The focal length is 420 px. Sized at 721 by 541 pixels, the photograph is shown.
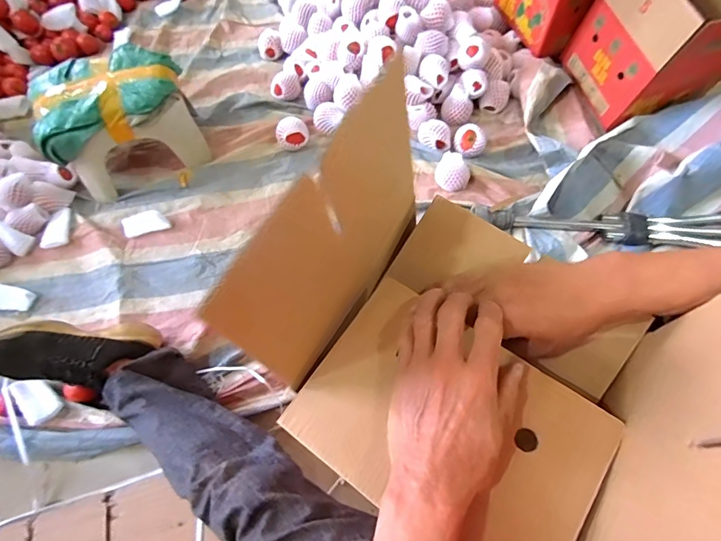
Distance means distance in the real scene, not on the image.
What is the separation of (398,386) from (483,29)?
3.710ft

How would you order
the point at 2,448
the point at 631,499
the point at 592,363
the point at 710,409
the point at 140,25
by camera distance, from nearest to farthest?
the point at 710,409
the point at 631,499
the point at 592,363
the point at 2,448
the point at 140,25

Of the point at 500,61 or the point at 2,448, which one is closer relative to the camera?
the point at 2,448

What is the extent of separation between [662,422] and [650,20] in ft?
3.094

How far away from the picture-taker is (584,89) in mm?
1117

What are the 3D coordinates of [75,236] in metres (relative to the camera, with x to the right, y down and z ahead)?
(-0.639, -0.076, 0.937)

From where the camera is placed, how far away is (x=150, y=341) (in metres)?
0.794

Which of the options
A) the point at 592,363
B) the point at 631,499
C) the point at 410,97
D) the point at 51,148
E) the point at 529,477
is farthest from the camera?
the point at 410,97

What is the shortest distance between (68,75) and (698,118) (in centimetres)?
140.3

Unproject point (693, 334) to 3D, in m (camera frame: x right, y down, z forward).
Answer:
(0.253, 0.048, 0.317)

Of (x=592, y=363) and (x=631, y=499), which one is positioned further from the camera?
(x=592, y=363)

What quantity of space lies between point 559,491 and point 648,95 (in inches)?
39.72

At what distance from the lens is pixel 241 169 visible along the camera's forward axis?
3.497 ft

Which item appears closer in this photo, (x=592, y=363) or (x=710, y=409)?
(x=710, y=409)

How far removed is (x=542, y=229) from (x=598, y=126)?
1.282ft

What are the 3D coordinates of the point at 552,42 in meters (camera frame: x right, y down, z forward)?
(0.506, -0.599, 1.099)

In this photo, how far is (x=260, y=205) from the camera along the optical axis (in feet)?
3.297

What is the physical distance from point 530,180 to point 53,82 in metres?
1.101

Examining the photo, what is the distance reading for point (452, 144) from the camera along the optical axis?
3.464ft

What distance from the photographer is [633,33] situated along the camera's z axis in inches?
36.32

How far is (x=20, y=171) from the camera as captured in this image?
97.6 cm

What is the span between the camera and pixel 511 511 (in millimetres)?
330

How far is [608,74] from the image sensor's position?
3.350 feet
